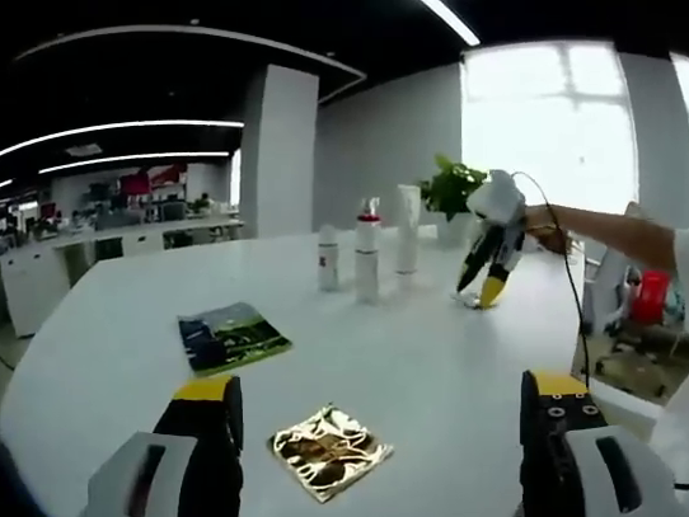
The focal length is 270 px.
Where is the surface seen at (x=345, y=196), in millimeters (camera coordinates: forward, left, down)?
(3559, -1, -835)

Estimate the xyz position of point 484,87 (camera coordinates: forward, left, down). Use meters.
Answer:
(1.933, -1.296, -1.664)

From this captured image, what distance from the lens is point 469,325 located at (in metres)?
0.331

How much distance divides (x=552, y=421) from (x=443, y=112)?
2883 millimetres

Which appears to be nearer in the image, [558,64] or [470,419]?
[470,419]

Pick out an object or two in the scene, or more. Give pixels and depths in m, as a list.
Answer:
- green booklet [231,338]: 0.298 m
- gold foil sachet [329,450]: 0.149 m

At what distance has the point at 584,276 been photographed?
1.708ft

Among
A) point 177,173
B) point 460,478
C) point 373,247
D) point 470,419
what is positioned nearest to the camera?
point 460,478

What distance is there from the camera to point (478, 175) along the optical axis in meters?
1.009

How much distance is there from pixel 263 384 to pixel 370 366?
107 millimetres

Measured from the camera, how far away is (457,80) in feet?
6.942

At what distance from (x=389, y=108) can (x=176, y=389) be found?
3295mm

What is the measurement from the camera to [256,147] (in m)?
2.622

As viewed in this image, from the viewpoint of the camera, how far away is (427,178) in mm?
2576

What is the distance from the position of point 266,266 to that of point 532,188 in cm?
217.5

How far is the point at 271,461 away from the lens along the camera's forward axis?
0.137 meters

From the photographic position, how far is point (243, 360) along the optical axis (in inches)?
10.03

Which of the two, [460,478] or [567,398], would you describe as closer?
[567,398]
